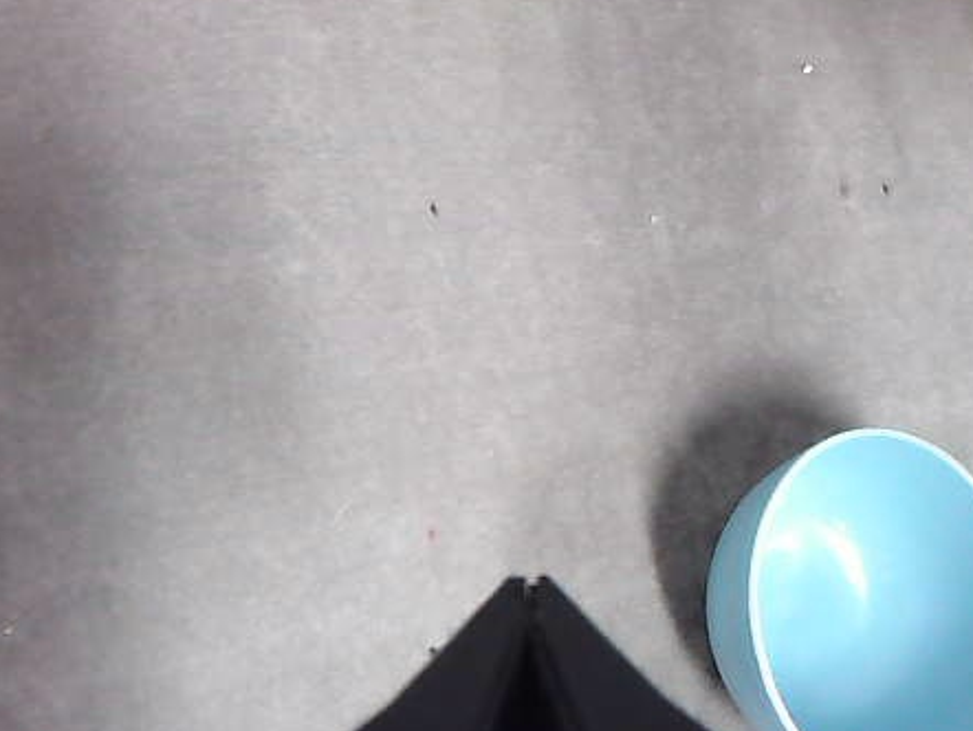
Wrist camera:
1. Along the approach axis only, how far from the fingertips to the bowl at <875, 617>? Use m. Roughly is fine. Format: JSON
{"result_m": 0.22}
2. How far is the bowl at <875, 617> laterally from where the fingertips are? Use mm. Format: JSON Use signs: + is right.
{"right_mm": 128}
